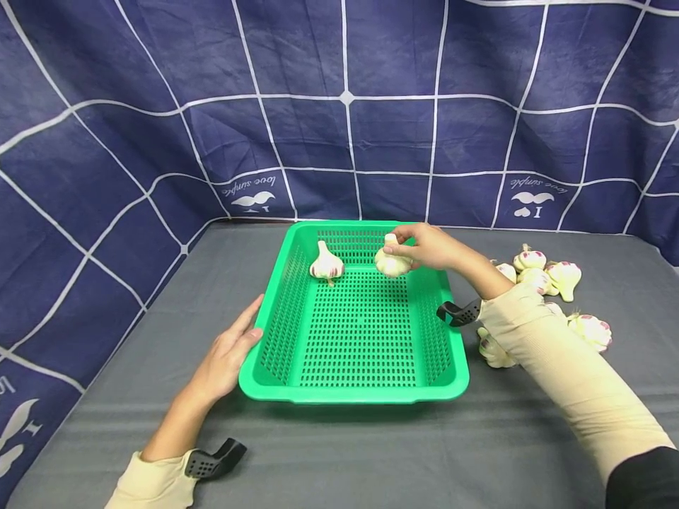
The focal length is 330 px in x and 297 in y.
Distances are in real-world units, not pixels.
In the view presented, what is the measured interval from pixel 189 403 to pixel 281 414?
12.3 cm

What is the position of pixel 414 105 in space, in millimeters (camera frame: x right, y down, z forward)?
(127, -280, 540)

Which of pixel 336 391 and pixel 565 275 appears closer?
pixel 336 391

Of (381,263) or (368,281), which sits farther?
(368,281)

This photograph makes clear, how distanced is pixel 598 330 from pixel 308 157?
1.970 feet

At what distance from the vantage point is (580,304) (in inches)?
21.24

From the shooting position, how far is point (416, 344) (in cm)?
50.3

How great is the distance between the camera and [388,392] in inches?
13.95

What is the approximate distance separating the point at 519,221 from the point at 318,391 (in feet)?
1.971

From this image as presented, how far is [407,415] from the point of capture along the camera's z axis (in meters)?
0.426

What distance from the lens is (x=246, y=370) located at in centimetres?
39.1

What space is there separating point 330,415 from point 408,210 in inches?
18.90

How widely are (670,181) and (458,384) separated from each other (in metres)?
0.600

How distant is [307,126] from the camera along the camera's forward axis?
59.7cm

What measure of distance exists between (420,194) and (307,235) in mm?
262

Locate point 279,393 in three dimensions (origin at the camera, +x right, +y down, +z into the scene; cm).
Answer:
(-6.4, 16.7, 36.3)

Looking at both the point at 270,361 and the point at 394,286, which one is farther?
the point at 394,286

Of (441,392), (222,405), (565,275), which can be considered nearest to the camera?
(441,392)

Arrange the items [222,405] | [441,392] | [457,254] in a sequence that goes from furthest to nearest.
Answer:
[222,405] → [457,254] → [441,392]

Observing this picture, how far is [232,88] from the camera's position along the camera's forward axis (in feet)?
1.837

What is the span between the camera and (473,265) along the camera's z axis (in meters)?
0.390

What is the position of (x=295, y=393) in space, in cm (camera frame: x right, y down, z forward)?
(-4.7, 16.7, 36.0)

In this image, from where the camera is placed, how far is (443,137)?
1.894 ft
